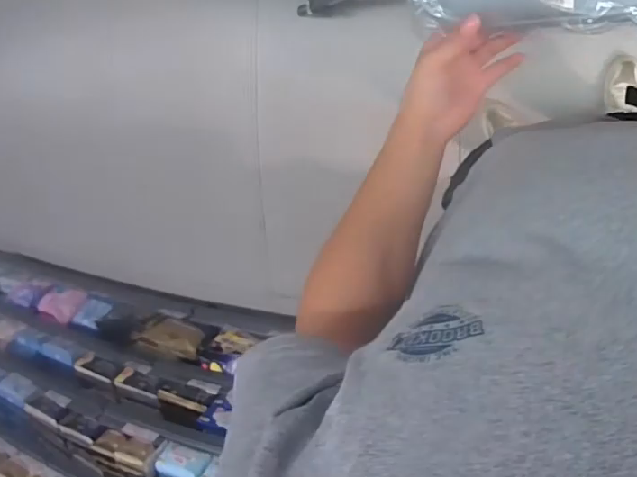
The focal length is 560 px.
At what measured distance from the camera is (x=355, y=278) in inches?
18.30

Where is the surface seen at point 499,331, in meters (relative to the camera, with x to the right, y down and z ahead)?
(0.081, 0.044, 0.247)

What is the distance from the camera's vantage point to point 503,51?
499 mm

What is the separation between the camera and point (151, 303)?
1.956 metres

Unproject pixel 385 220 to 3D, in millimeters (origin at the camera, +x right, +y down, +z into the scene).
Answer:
(58, -16, 474)

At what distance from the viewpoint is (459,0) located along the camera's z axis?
1.412 ft

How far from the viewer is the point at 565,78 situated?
4.063 ft

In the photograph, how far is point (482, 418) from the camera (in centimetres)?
21.4

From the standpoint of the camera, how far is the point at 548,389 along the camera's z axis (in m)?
0.211

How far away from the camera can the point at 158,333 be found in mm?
1708

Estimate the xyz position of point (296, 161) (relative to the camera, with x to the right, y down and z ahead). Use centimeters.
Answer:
(-6.8, -22.1, 164.8)

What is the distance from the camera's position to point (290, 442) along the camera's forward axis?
263mm
